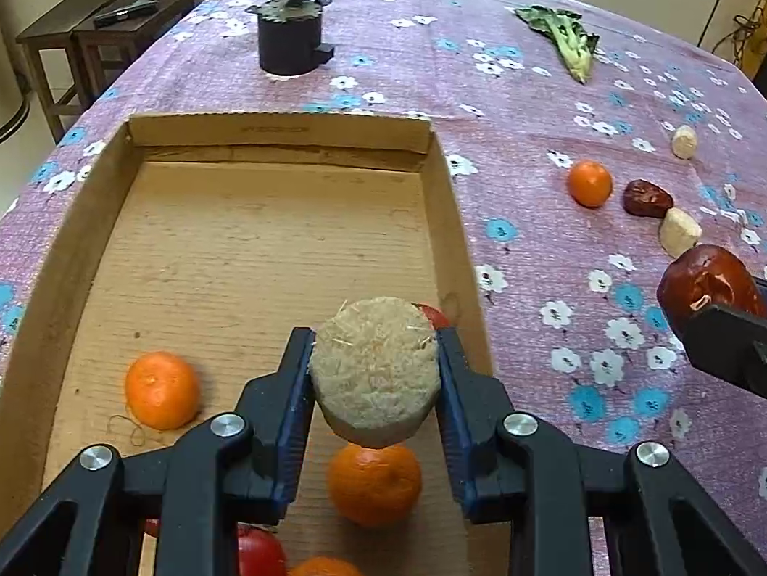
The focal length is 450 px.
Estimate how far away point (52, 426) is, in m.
0.16
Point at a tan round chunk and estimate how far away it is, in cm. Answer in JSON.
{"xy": [376, 357], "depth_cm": 9.8}
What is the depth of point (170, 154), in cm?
27.8
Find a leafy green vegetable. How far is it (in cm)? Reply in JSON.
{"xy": [561, 26], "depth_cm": 49.6}
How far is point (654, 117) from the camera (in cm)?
40.9
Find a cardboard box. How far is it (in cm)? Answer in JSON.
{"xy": [206, 236], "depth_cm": 24.4}
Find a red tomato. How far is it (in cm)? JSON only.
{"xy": [259, 550], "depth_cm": 12.2}
